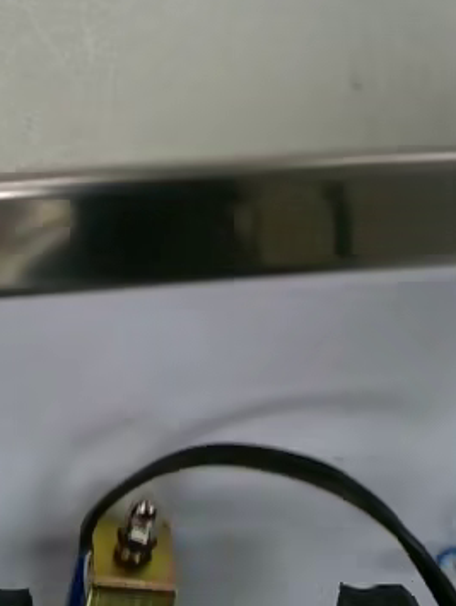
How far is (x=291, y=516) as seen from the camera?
11.7 centimetres

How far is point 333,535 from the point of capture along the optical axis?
12.0 centimetres

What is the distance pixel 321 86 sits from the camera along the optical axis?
0.10 metres

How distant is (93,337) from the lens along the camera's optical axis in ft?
0.33

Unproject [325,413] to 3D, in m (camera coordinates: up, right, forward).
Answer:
(-0.018, 0.016, 0.111)

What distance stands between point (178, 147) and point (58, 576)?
0.07 meters

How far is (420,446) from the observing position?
11.6cm

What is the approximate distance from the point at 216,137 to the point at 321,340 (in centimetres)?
3.6

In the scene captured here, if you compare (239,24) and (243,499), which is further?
(243,499)

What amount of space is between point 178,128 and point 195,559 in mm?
73

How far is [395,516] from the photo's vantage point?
12.1 cm

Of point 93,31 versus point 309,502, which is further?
point 309,502

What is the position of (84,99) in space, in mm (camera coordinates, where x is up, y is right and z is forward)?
(28, -20, 91)

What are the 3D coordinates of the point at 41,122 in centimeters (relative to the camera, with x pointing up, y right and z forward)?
(2.5, -2.6, 9.1)

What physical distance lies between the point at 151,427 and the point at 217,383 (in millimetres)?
13

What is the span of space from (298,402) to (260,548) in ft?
0.10

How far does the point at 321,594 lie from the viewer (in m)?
0.12

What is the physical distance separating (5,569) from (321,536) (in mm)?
55

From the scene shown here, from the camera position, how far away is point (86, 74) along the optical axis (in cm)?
9.0

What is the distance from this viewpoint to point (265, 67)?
0.307ft
